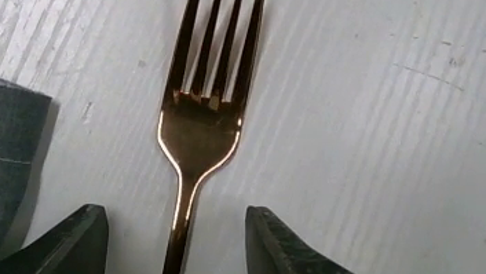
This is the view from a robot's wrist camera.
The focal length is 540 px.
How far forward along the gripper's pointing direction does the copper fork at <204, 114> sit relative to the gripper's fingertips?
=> About 0.9 in.
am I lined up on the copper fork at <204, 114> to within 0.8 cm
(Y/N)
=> N.
